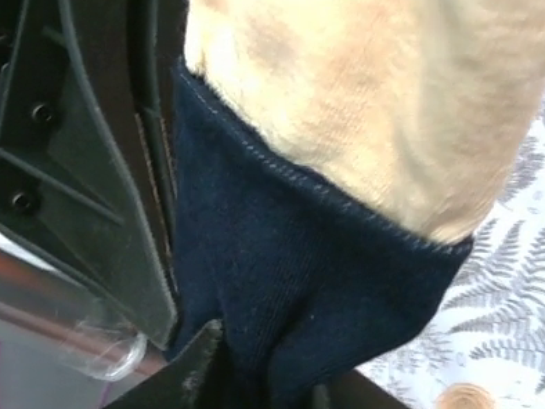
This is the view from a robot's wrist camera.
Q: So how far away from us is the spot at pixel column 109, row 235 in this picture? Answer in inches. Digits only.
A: 6.0
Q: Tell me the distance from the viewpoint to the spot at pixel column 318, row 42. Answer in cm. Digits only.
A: 8.0
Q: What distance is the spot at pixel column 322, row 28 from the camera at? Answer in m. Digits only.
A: 0.079
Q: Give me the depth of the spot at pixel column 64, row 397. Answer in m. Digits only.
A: 0.538
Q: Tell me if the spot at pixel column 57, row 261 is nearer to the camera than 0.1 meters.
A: No
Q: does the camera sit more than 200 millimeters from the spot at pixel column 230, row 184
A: No
